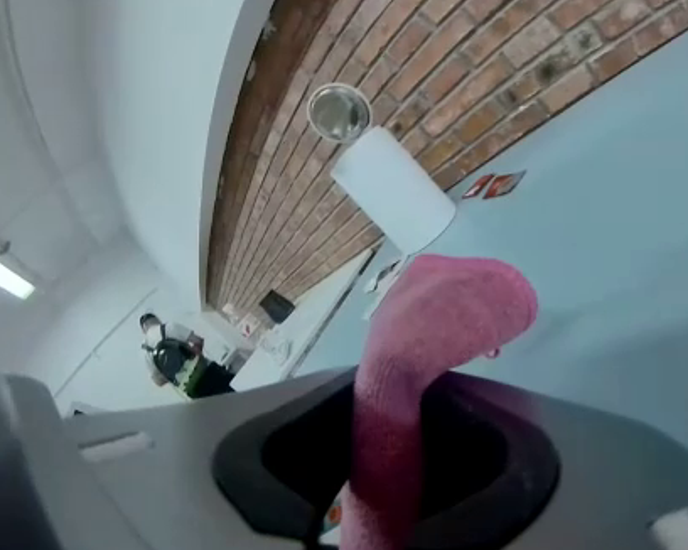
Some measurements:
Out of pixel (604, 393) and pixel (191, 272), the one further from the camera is pixel (191, 272).
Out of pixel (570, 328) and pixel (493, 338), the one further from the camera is pixel (570, 328).
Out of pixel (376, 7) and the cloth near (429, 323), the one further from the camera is pixel (376, 7).
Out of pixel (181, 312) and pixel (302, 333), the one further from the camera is pixel (181, 312).
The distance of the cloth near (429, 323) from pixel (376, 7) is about 64 centimeters.
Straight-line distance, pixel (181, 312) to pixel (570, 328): 412 centimeters.
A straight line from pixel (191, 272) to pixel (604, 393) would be 256 centimeters long.
